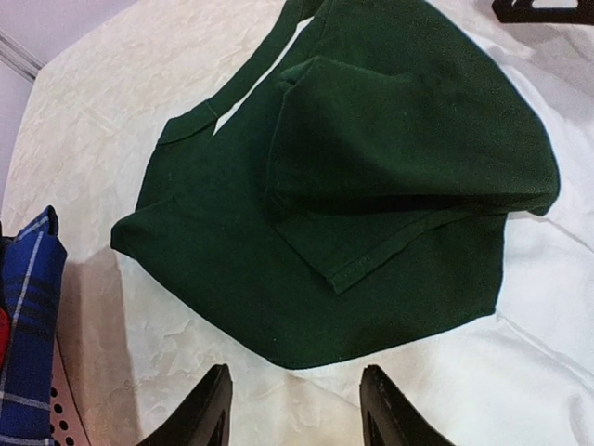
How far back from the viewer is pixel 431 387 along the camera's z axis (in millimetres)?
151

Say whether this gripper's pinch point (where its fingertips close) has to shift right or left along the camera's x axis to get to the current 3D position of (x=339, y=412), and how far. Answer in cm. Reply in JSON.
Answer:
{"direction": "right", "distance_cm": 2.6}

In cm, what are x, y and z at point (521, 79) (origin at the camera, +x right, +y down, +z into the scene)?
(17.5, -10.7, 18.5)

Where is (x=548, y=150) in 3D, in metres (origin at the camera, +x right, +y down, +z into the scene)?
(0.148, -0.040, 0.141)

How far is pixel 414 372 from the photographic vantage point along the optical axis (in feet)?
0.510

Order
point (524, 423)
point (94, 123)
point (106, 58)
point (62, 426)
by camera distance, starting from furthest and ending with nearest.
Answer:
point (106, 58)
point (94, 123)
point (62, 426)
point (524, 423)

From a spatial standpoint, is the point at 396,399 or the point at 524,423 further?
the point at 524,423

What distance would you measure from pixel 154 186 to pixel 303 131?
0.451 feet

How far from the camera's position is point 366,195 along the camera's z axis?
0.151m

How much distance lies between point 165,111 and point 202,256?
0.151 meters

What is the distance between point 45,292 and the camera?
0.142 m

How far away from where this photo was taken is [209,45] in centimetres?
26.8

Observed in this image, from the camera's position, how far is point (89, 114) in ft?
0.957

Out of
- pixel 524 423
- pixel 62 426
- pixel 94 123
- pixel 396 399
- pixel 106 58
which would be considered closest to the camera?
pixel 396 399

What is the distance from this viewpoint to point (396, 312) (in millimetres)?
155

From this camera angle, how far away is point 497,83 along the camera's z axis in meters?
0.166

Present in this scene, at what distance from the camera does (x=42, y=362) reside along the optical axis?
12.3cm

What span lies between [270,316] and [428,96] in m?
0.157

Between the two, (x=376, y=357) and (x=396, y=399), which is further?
(x=376, y=357)

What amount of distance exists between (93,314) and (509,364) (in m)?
0.304

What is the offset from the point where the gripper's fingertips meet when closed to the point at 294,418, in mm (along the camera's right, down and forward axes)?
(0, 68, 72)

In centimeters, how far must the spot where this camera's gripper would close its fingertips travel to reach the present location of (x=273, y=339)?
7.6

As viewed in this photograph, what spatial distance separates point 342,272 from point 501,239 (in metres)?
0.095

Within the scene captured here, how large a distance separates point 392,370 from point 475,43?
23.2 centimetres

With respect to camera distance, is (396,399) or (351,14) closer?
(396,399)

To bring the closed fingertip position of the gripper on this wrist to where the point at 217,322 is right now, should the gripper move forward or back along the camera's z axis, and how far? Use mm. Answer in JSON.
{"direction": "forward", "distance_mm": 80}

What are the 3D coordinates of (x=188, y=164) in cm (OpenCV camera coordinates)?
(-7.8, -3.9, 22.2)
